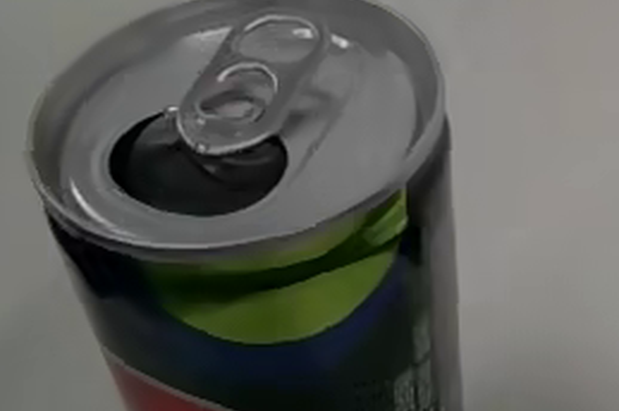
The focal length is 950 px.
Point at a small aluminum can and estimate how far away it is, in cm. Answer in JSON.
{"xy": [266, 242], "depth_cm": 9.7}
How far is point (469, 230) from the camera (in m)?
0.23
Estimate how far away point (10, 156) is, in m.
0.28
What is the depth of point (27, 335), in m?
0.22
